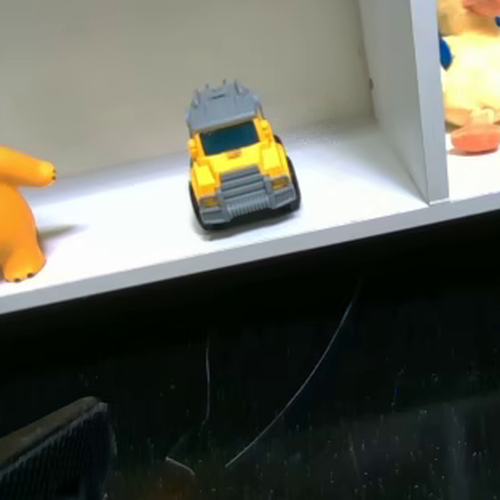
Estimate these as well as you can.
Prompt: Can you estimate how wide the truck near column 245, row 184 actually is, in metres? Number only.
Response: 0.052

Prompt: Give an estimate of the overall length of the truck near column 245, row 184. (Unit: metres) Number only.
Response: 0.078

